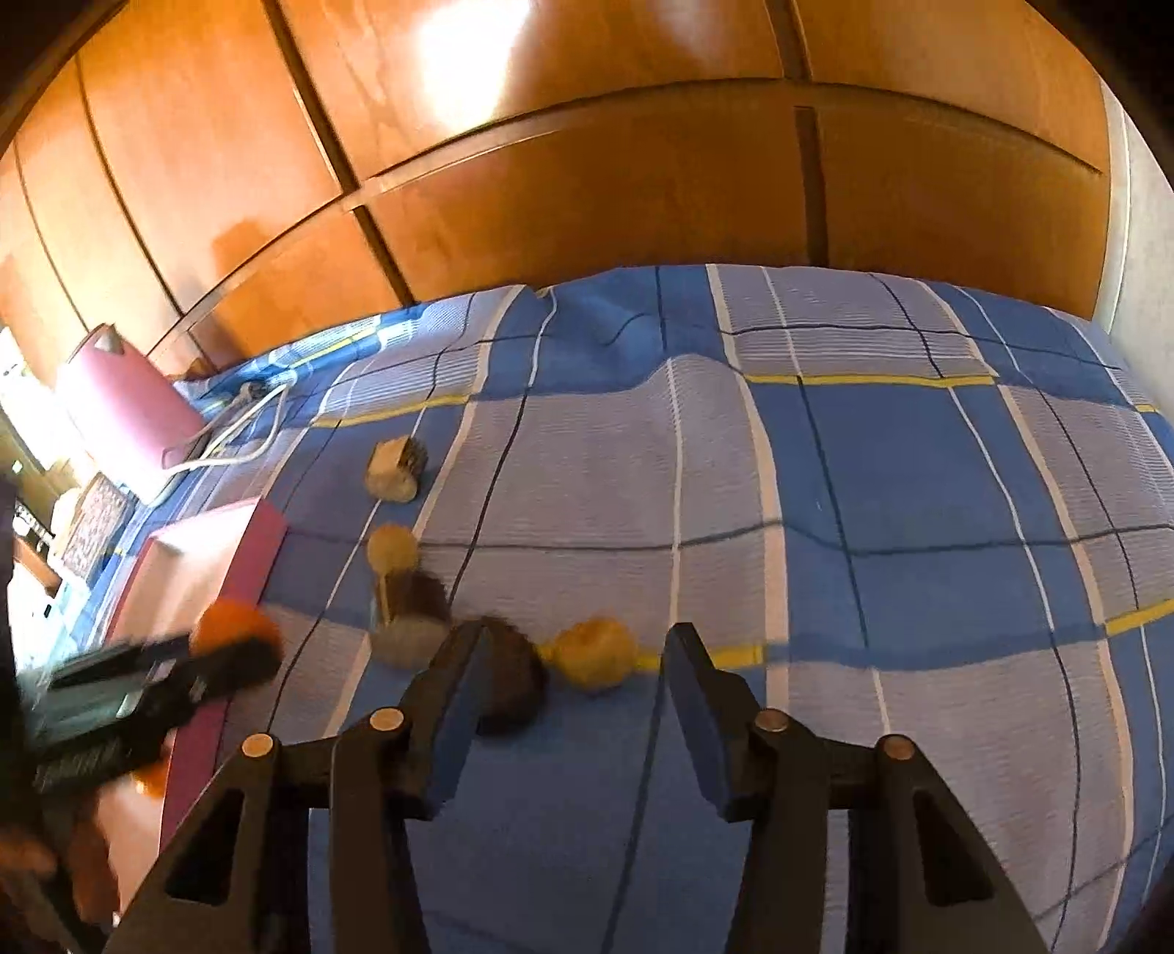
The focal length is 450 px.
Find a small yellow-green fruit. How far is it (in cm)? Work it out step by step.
Position in the image: (593, 654)
Edge pixels: (566, 678), (626, 626)
Size in pixels = sqrt((626 - 566)^2 + (678 - 626)^2) = 79 px
Physical size ≈ 2.6 cm
Distance = focal length * physical size / size in pixels = 450 * 2.6 / 79 = 14.8 cm
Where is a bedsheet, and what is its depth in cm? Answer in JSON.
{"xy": [902, 498], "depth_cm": 15.7}
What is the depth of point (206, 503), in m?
0.330
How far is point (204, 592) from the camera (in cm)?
23.6
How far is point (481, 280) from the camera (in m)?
0.373
